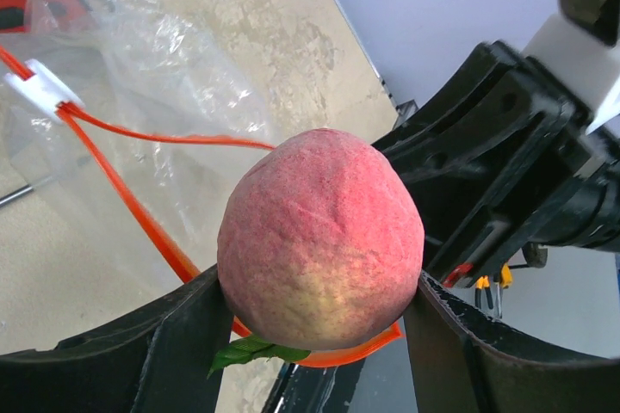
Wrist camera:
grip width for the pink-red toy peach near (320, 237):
6.3 cm.
